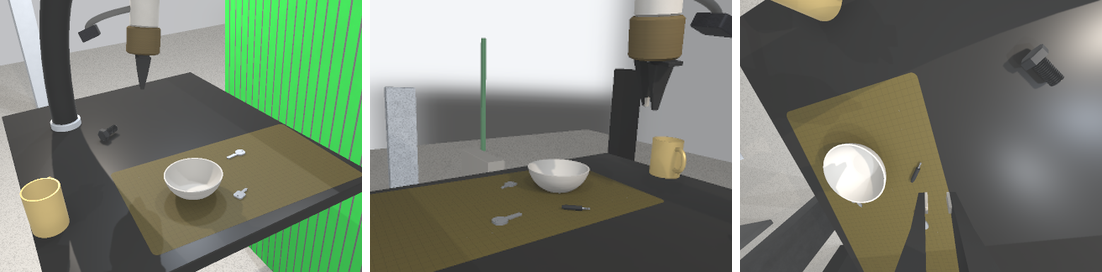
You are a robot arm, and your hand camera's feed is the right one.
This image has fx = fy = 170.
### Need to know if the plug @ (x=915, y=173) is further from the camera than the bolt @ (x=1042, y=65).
Yes.

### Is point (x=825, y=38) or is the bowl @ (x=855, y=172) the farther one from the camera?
It would be the bowl @ (x=855, y=172).

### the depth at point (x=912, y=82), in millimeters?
Roughly 303 millimeters.

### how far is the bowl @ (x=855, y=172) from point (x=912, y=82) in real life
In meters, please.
Around 0.230 meters, point to point.

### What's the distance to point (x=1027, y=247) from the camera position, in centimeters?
Close to 37.1 centimeters.

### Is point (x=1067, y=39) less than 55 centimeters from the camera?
Yes.

